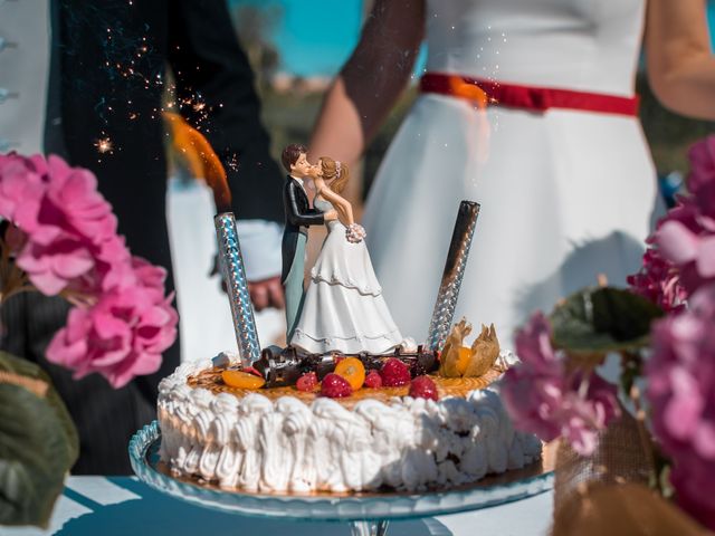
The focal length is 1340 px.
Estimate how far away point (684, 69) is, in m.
1.239
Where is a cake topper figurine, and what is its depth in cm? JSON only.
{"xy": [335, 271], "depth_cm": 103.3}
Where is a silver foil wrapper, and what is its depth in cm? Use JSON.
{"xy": [237, 287], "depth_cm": 101.0}
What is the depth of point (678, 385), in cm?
61.5
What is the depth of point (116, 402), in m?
1.432
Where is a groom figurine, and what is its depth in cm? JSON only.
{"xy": [296, 229], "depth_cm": 103.9}
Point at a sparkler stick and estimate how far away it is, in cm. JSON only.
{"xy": [453, 275], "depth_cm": 104.9}
